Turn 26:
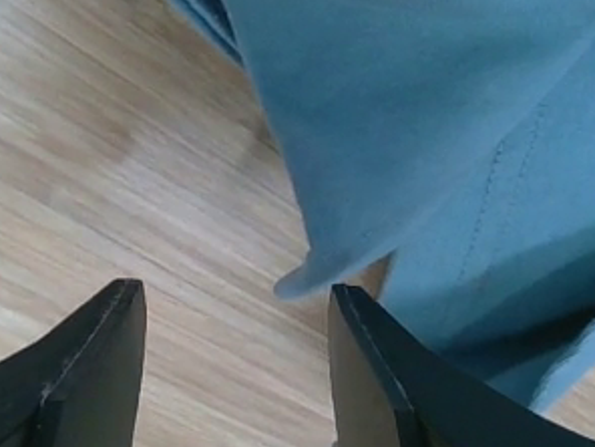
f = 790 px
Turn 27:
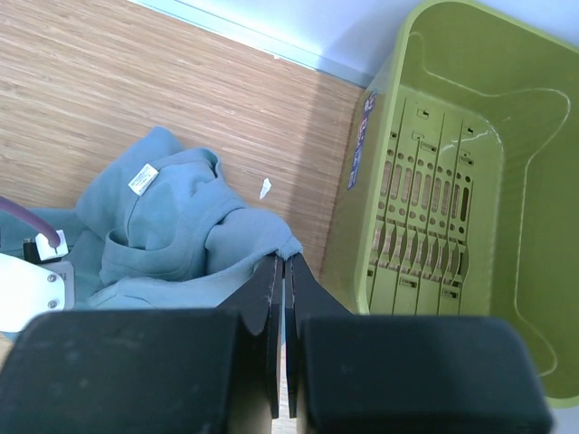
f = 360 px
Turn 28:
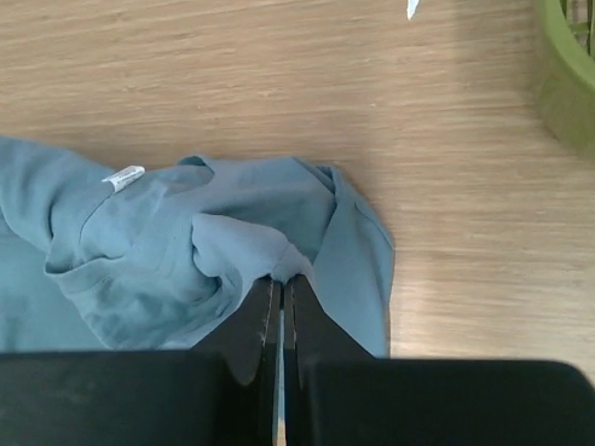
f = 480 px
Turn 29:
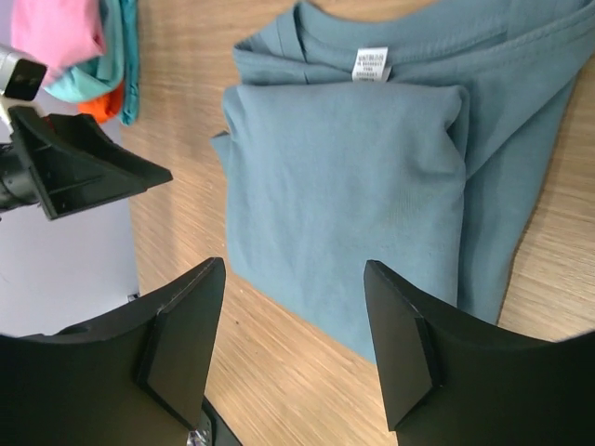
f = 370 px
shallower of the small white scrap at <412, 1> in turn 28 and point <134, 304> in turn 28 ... point <134, 304> in turn 28
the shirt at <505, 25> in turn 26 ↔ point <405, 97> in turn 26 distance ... 2cm
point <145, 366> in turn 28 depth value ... 3cm
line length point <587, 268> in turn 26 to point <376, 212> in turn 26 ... 6cm
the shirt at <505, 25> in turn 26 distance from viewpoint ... 13cm
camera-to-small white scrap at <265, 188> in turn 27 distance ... 45cm
